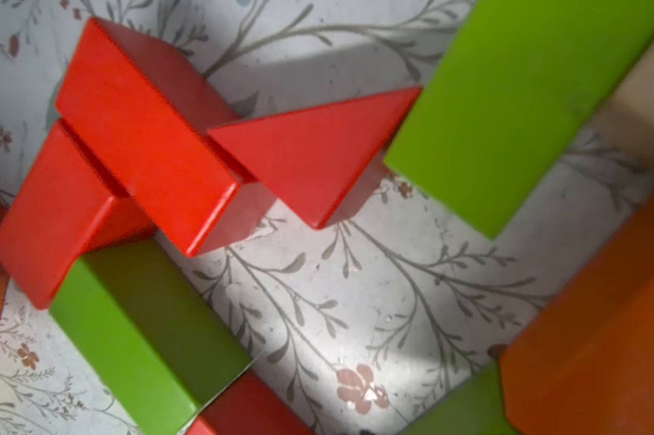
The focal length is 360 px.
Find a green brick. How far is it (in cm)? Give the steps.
Position in the image: (160, 349)
Edges: (84, 255), (205, 405)
Size in pixels = sqrt((205 - 84)^2 + (405 - 255)^2) = 193 px
Physical size ≈ 6.0 cm
Distance from the camera = focal length * physical size / size in pixels = 360 * 6.0 / 193 = 11.2 cm
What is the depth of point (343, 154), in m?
0.081
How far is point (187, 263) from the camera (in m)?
0.138
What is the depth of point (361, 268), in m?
0.116
